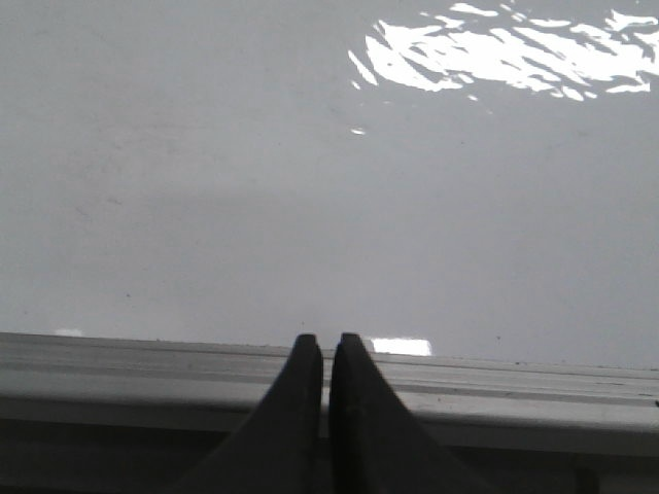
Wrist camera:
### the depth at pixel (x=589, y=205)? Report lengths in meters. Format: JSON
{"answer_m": 0.171}

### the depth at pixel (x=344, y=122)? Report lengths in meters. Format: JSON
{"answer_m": 0.178}

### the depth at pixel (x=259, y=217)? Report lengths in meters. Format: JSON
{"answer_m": 0.175}

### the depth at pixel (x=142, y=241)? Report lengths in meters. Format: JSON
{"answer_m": 0.175}

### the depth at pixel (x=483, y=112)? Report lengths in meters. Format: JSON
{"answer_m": 0.177}

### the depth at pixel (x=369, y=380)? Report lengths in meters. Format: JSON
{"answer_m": 0.091}

